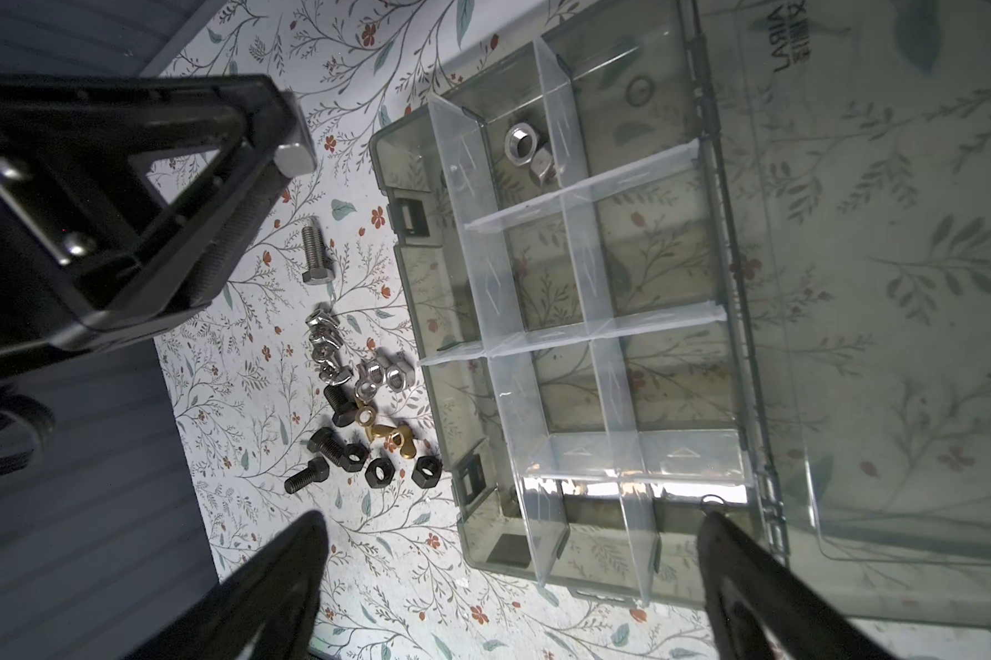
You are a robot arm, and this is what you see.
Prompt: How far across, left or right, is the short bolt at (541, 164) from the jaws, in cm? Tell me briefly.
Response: Probably 1.9 cm to the right.

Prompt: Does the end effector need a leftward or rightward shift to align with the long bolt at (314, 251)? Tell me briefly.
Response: Left for the long bolt at (314, 251).

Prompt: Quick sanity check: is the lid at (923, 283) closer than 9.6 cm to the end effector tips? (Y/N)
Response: N

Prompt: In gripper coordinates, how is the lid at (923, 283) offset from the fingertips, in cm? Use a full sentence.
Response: The gripper should go 19.5 cm to the right, 2.2 cm up and 10.1 cm forward.

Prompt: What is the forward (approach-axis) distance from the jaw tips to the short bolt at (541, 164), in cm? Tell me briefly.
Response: 17.9 cm forward.

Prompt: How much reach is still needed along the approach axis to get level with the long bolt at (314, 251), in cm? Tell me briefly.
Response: 27.9 cm more.

